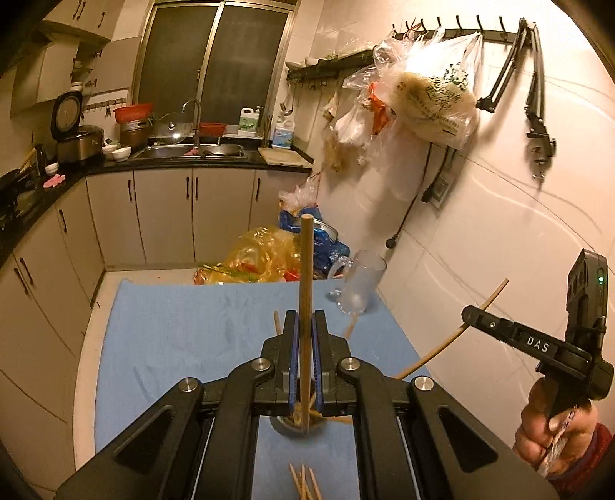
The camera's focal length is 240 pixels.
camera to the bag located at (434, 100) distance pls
Estimated at 14.5 in.
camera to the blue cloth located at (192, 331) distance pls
Estimated at 16.9 in.
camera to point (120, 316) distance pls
Estimated at 15.2 in.
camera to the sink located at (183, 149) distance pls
Estimated at 50.0 in.
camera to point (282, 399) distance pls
Estimated at 2.7 in.
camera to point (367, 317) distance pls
Estimated at 23.0 in.
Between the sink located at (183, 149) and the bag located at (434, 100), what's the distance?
Estimated: 56.9 in.
